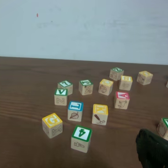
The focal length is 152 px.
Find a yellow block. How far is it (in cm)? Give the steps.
Pixel: (52, 125)
Edges: (47, 115), (57, 134)
Size in pixels = √((57 - 47)² + (134 - 115)²) = 21 px
Physical size ≈ 4.2 cm
Depth = focal length × physical size / size in pixels = 152 × 4.2 / 21 = 30.4 cm
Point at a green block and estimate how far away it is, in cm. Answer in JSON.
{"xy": [80, 138], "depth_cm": 25.6}
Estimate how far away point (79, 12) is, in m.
0.529
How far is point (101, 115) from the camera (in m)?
0.306
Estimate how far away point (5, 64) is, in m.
0.592
